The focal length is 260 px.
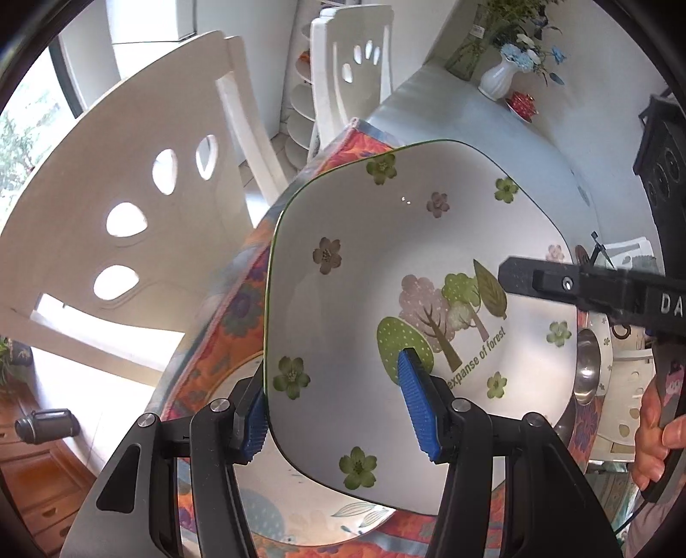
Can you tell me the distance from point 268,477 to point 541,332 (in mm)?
244

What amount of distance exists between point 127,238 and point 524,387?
342mm

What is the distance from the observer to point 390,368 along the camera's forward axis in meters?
0.12

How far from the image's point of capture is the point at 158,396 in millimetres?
192

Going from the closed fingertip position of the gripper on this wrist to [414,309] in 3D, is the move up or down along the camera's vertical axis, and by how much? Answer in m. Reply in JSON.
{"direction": "up", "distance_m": 0.023}

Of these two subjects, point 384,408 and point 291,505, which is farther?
point 291,505

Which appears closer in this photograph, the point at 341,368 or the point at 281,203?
the point at 341,368

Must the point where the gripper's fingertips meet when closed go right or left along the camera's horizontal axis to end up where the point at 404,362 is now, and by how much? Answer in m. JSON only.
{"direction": "right", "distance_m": 0.028}

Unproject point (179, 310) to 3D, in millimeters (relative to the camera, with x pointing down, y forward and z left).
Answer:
(28, 284, 202)

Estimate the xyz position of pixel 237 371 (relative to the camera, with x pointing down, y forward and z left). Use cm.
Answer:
(7.3, 20.9, 9.0)

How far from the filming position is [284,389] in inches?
3.79

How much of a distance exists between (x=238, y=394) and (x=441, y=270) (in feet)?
0.39

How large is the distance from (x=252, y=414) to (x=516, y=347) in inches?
6.05

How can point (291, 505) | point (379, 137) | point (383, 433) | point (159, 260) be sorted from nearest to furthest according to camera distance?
point (383, 433) < point (291, 505) < point (159, 260) < point (379, 137)

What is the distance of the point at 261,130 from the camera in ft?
0.97

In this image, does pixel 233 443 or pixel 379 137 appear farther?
pixel 379 137

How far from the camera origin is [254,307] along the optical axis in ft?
0.75

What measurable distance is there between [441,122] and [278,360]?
52.5cm

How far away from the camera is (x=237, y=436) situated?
66 millimetres

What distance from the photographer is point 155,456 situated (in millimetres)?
49

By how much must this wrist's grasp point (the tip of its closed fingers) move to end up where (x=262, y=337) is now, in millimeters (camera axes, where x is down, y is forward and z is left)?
(9, 93, 70)

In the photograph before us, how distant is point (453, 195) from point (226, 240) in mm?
297

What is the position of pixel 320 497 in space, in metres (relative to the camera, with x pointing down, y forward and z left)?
(0.191, 0.183, 0.018)

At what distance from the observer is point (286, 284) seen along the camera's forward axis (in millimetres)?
104

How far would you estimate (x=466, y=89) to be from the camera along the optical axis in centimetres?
53.9

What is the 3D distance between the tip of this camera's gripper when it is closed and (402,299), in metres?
0.04

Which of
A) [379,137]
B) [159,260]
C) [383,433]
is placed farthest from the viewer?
[379,137]
